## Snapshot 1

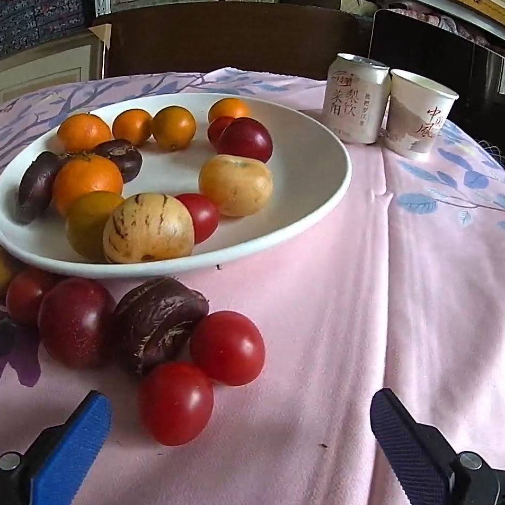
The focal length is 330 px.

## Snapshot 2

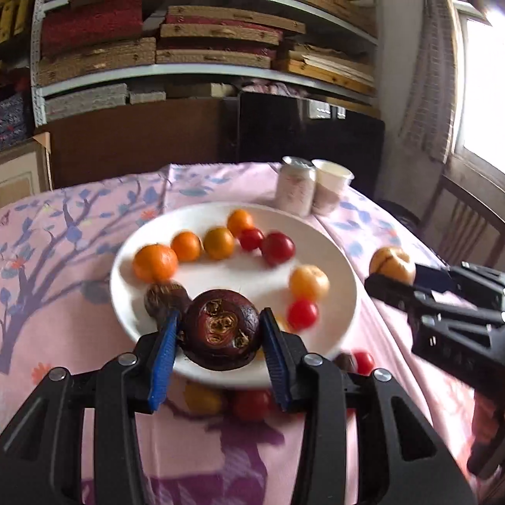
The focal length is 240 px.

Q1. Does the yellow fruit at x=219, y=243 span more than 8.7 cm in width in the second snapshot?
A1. No.

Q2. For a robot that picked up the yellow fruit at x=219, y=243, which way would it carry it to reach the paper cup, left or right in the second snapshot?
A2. Right.

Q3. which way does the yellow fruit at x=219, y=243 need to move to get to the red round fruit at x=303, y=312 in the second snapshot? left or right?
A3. Right.

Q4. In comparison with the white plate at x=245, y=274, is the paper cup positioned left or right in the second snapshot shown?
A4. Right.

